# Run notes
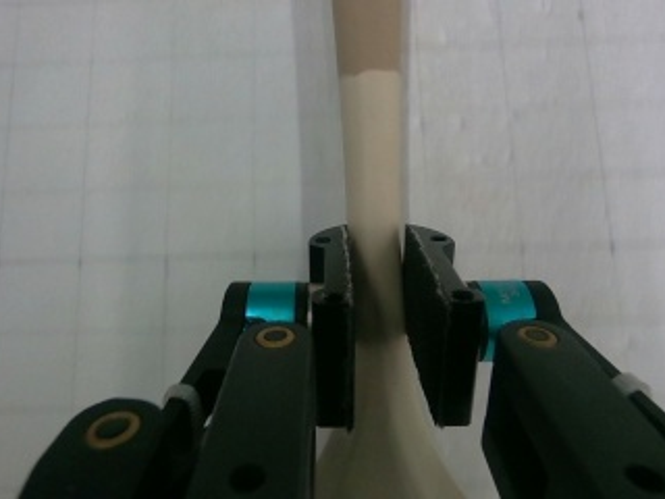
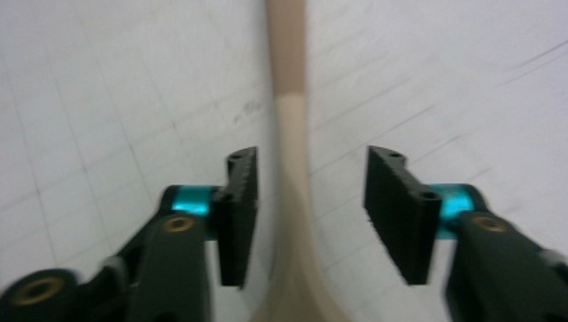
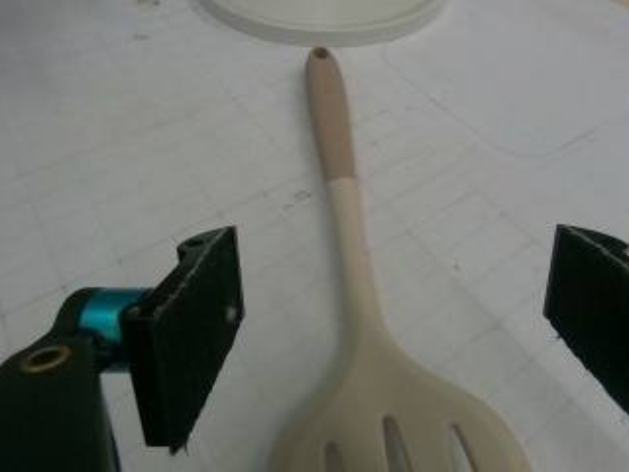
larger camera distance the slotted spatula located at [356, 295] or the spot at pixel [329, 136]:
The spot at pixel [329, 136].
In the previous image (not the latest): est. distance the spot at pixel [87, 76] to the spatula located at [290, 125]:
119 mm.
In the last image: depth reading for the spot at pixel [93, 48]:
300 mm.
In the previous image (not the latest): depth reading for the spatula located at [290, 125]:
151 mm.
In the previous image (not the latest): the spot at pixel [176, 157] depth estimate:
147 mm.
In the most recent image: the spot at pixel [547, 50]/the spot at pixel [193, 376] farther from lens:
The spot at pixel [547, 50].
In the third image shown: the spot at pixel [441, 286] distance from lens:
183 mm.
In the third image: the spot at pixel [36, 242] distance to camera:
203 mm.
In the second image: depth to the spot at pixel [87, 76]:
168 mm.
